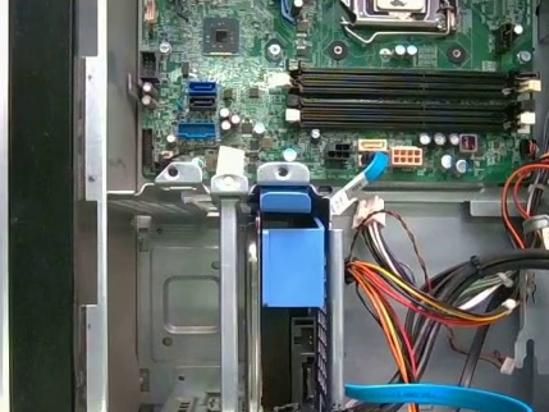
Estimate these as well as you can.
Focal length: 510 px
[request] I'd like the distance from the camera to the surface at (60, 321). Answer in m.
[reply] 0.149 m
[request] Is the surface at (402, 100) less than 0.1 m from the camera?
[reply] nope
